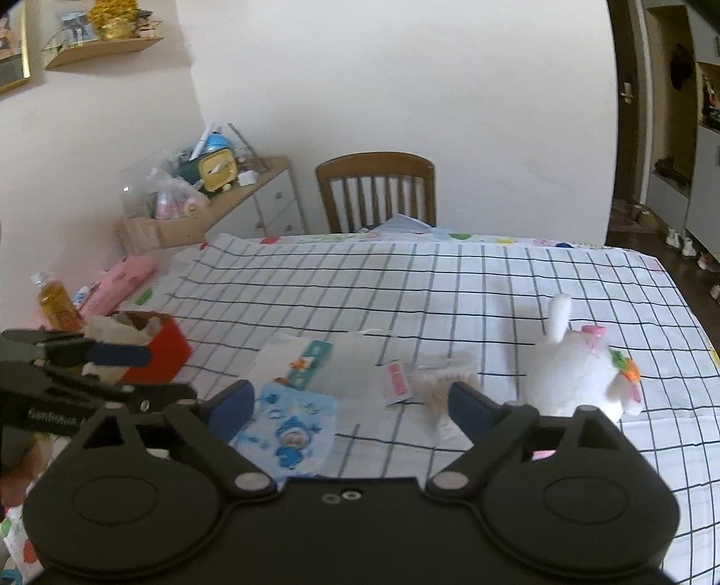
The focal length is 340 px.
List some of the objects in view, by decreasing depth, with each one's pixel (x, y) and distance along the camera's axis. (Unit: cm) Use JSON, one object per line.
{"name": "wooden chair", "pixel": [375, 186], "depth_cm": 117.7}
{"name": "white drawer cabinet", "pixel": [273, 197], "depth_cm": 114.8}
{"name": "clear plastic packet", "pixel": [176, 198], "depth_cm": 85.2}
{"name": "pink pouch", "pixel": [128, 275], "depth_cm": 68.0}
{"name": "red box", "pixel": [169, 348], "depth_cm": 40.9}
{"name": "clear plastic packet", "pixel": [431, 378], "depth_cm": 33.7}
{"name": "blue cartoon plastic bag", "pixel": [290, 432], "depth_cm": 28.8}
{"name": "white plush toy", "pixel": [568, 369], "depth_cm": 22.6}

